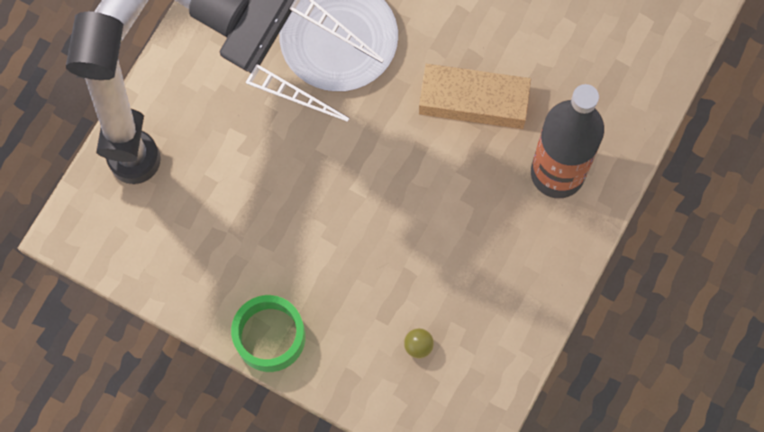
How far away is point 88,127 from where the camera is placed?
2.769m

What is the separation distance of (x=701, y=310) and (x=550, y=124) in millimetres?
988

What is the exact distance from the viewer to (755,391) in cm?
262.3

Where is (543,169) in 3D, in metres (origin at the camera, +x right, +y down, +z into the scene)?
(0.212, -0.061, 1.898)

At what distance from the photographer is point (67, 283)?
8.817 feet

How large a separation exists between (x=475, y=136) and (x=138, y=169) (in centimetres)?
46.3

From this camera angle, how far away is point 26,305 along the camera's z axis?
8.783 ft

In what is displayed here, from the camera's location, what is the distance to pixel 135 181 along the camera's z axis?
6.481 feet

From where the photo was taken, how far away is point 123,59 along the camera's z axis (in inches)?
110.43

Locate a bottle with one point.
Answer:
[568, 144]

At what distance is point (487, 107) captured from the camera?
197.6cm

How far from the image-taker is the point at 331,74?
2025mm

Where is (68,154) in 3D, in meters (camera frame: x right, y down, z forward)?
(-0.594, -0.117, 2.755)

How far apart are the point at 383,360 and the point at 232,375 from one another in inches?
30.39

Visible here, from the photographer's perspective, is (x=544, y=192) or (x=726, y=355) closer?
(x=544, y=192)

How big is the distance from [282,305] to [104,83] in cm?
41.0

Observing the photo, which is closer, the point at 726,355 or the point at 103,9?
the point at 103,9

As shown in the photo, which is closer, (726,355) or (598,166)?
(598,166)

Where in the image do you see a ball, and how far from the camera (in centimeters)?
(418,343), 188.9 centimeters
